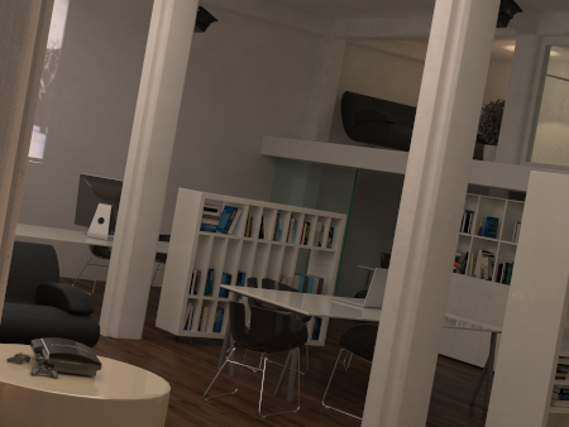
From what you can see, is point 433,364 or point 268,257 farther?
point 268,257

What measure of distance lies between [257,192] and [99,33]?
4.38m

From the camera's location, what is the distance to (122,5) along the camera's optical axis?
18558 millimetres

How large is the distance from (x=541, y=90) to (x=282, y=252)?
5.17 metres

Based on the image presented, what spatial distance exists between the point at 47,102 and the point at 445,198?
32.6 feet

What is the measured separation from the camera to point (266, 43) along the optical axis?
20451 mm

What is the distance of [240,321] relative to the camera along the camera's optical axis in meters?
10.7

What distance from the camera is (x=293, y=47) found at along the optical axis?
68.4ft

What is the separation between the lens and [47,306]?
1096 centimetres

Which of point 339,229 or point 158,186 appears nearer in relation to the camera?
point 158,186

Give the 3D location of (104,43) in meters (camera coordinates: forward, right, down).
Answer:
(18.45, -3.00, -2.84)

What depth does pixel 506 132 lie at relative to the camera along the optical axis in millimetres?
17406

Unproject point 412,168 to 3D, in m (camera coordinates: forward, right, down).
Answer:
(9.70, 1.08, -0.38)

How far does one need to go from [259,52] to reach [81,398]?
13680mm

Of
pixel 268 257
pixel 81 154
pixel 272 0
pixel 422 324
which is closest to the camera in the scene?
pixel 422 324

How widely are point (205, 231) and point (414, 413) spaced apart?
191 inches

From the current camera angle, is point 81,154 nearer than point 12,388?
No

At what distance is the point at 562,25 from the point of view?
1682 centimetres

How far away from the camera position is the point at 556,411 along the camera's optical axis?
1062 centimetres

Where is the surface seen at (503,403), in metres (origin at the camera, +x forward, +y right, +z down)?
(10.86, 2.04, 1.78)

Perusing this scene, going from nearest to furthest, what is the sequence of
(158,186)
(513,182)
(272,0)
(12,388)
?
(12,388) → (158,186) → (513,182) → (272,0)

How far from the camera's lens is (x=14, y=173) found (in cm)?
221

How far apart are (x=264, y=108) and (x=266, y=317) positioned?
10.5 meters
